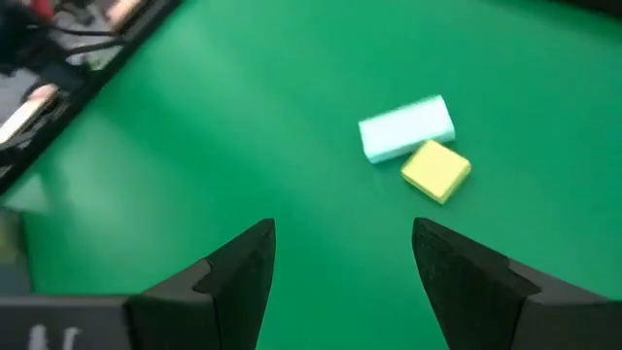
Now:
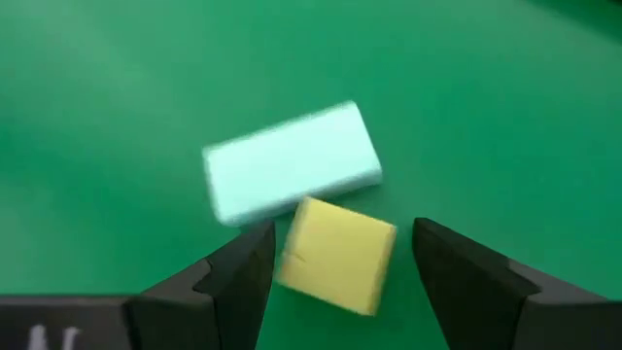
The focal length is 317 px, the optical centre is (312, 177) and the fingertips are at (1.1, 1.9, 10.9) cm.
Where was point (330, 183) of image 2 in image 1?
[425, 138]
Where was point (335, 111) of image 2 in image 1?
[429, 99]
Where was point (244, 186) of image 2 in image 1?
[379, 140]
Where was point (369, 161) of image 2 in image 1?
[447, 126]
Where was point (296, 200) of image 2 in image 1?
[406, 148]
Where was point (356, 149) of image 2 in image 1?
[440, 119]
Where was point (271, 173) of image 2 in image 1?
[394, 133]
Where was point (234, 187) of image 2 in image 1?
[374, 140]
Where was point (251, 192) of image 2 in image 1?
[383, 142]
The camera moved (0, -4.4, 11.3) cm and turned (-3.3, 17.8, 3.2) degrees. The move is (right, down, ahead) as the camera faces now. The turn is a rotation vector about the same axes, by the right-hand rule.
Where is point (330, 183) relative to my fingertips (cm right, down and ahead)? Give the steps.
Same point in image 1: (425, 138)
Lens distortion: small
Without the rotation = (425, 138) rotated by (3.3, -17.8, -3.2) degrees = (320, 119)
Disparity in y = 119 - 183 = -64 px
Pixels from centre = 119 - 177 = -58 px
Depth = (focal length · move down - pixels from centre · move ahead) / disparity = (317 · (-4.4) - (-58) · 11.3) / (-64) = (-1394.8 - (-655.4)) / (-64) = -739.4 / (-64) = 11.6 cm
Right of the camera = (x - centre x) · depth / focal length = (330 - 312) · 11.6 / 317 = 0.7 cm
Down from the camera = (y - centre y) · depth / focal length = (183 - 177) · 11.6 / 317 = 0.2 cm
Offset = (right, down, depth) - fingertips = (0.7, 0.2, 11.6) - (1.1, 1.9, 10.9) = (-0.4, -1.7, 0.7) cm
Between the fingers? maybe
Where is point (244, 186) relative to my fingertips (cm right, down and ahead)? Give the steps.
Same point in image 1: (379, 140)
Lens distortion: small
Without the rotation = (379, 140) rotated by (3.3, -17.8, -3.2) degrees = (277, 121)
Disparity in y = 121 - 186 = -65 px
Pixels from centre = 121 - 177 = -56 px
Depth = (focal length · move down - pixels from centre · move ahead) / disparity = (317 · (-4.4) - (-56) · 11.3) / (-65) = (-1394.8 - (-632.8)) / (-65) = -762 / (-65) = 11.7 cm
Right of the camera = (x - centre x) · depth / focal length = (244 - 312) · 11.7 / 317 = -2.5 cm
Down from the camera = (y - centre y) · depth / focal length = (186 - 177) · 11.7 / 317 = 0.3 cm
Offset = (right, down, depth) - fingertips = (-2.5, 0.3, 11.7) - (1.1, 1.9, 10.9) = (-3.6, -1.6, 0.8) cm
Between the fingers? maybe
